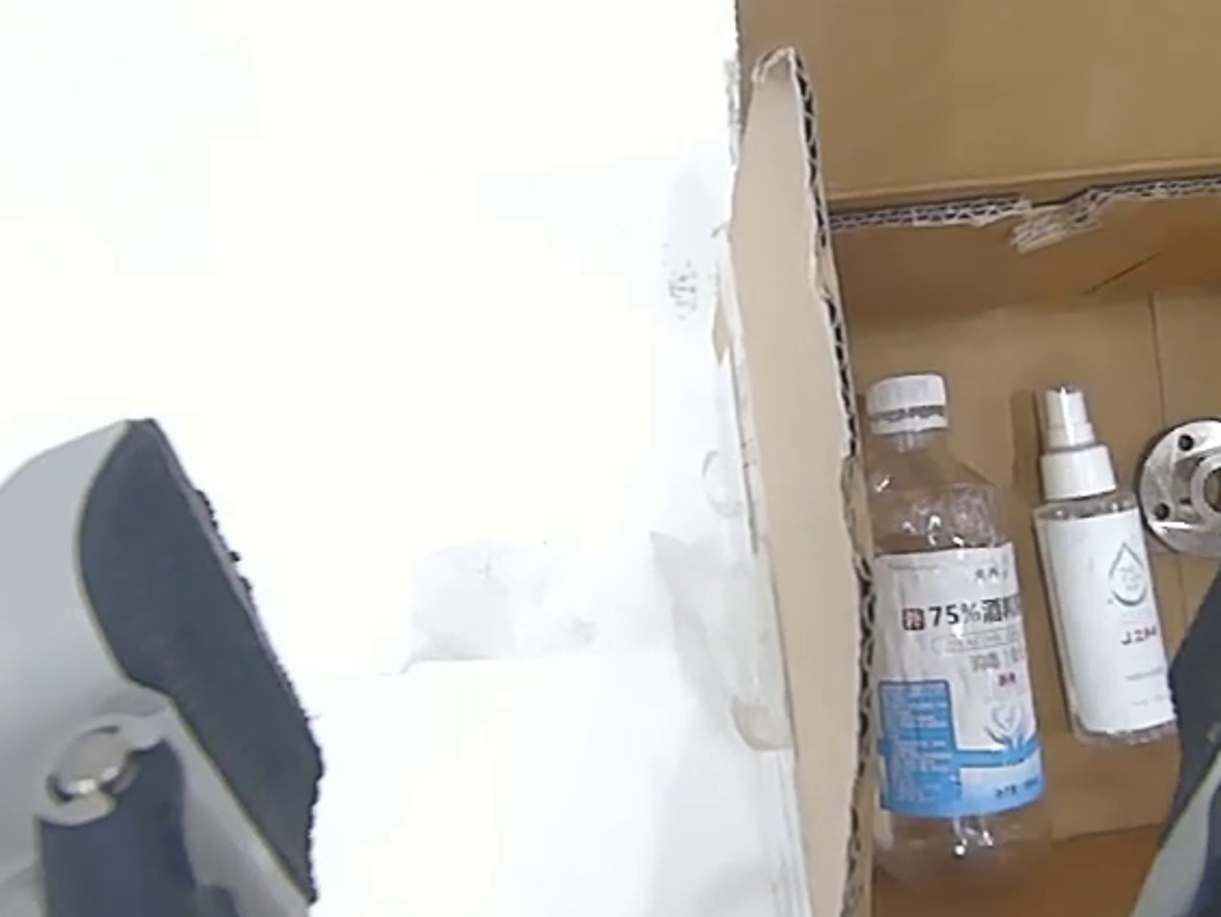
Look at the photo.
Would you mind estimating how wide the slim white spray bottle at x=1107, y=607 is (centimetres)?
4.0

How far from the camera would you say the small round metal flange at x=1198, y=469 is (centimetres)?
41.1

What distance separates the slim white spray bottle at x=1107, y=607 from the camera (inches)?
15.6

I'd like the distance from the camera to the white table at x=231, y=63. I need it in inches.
16.4

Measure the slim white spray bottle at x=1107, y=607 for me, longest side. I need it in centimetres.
14.0

